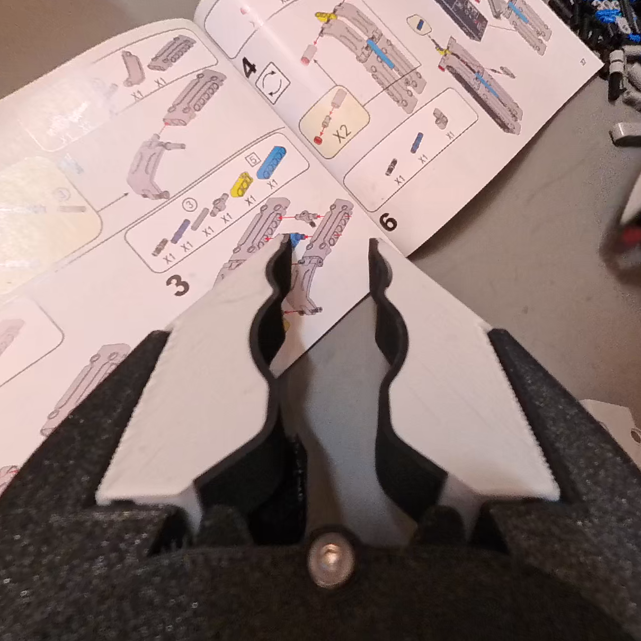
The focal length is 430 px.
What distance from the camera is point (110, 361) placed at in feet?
0.425

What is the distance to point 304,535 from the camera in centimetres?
14.3

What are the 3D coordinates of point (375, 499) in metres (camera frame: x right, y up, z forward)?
(0.019, -0.059, 0.150)

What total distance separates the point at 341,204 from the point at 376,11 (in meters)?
0.093

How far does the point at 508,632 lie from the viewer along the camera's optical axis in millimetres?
48

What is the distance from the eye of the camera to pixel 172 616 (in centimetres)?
5.0

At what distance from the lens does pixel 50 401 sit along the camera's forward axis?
125mm

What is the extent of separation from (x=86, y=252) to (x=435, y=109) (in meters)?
0.145

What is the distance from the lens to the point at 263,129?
15.7cm

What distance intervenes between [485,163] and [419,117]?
3.4 cm

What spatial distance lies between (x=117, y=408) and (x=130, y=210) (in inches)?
3.37

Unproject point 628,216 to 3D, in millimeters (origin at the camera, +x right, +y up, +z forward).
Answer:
(132, 45, 174)

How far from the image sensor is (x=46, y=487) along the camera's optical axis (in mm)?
67

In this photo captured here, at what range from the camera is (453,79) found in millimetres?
181

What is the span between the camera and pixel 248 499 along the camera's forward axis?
0.075 m

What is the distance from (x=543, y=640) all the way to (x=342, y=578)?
0.022 meters

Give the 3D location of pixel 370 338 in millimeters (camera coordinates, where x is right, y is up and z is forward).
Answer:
(19, -6, 160)
